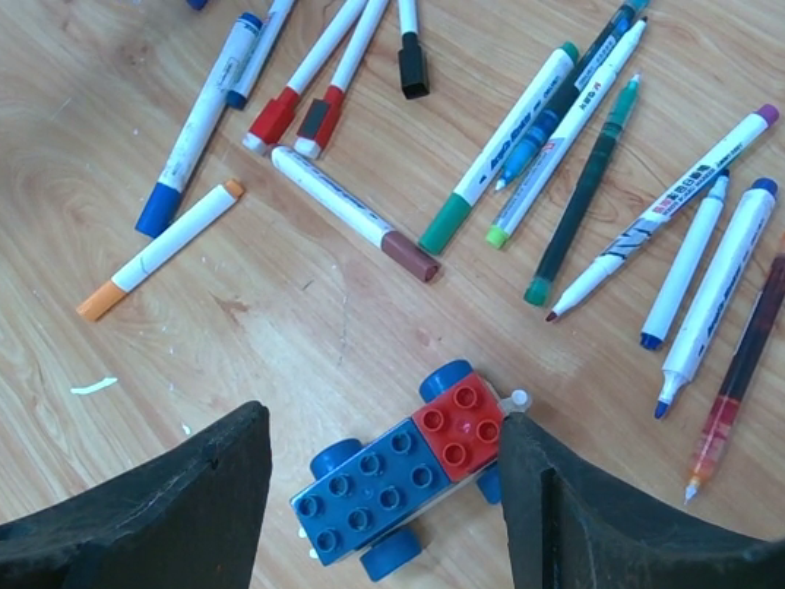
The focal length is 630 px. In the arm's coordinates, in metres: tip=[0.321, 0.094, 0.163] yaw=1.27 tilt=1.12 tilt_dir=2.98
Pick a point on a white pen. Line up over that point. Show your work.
White pen: pixel (756, 205)
Spot straight below the gripper: (463, 448)
Gap right in the picture ~ 0.123 m
Gap up in the picture ~ 0.101 m
Picture right, in the arm's axes = (cos(yaw), sin(yaw)) = (cos(1.27), sin(1.27)) = (0.296, 0.955)
Picture up, in the arm's axes = (-sin(yaw), cos(yaw)) = (-0.955, 0.296)
Move = gap right * picture right + gap up * picture up = 0.123 * (0.296, 0.955) + 0.101 * (-0.955, 0.296) = (-0.060, 0.147) m
Goal = tip + move = (0.321, 0.094) + (-0.060, 0.147) = (0.261, 0.241) m
Length of the move = sqrt((-0.060)**2 + 0.147**2) = 0.159 m
Already lined up (within 0.02 m)? 0.159 >= 0.02, so no
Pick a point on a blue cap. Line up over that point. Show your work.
Blue cap: pixel (165, 198)
Spot straight below the gripper: (463, 448)
Gap right in the picture ~ -0.178 m
Gap up in the picture ~ 0.148 m
Picture right, in the arm's axes = (cos(yaw), sin(yaw)) = (cos(1.27), sin(1.27)) = (0.296, 0.955)
Picture up, in the arm's axes = (-sin(yaw), cos(yaw)) = (-0.955, 0.296)
Move = gap right * picture right + gap up * picture up = -0.178 * (0.296, 0.955) + 0.148 * (-0.955, 0.296) = (-0.194, -0.126) m
Goal = tip + move = (0.321, 0.094) + (-0.194, -0.126) = (0.127, -0.032) m
Length of the move = sqrt((-0.194)**2 + (-0.126)**2) = 0.231 m
Already lined up (within 0.02 m)? 0.231 >= 0.02, so no
